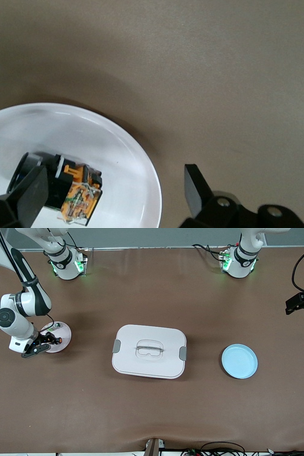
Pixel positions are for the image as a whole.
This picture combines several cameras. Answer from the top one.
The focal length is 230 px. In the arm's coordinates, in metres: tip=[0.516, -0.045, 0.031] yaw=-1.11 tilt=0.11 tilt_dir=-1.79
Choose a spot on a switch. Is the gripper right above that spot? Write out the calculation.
Switch: pixel (66, 185)
Spot straight below the gripper: (114, 146)
Offset right in the picture ≈ -0.037 m
Offset up in the picture ≈ -0.018 m
Picture right, in the arm's axes = (cos(yaw), sin(yaw)) = (cos(-1.11), sin(-1.11)) = (0.445, -0.896)
Picture up, in the arm's axes = (-sin(yaw), cos(yaw)) = (0.896, 0.445)
Move = offset right * picture right + offset up * picture up = -0.037 * (0.445, -0.896) + (-0.018) * (0.896, 0.445) = (-0.033, 0.025) m
Target = tip + move = (0.516, -0.045) + (-0.033, 0.025) = (0.483, -0.020) m
Length of the move = sqrt((-0.033)^2 + 0.025^2) = 0.041 m
Lined up (within 0.02 m)? 0.041 >= 0.02, so no
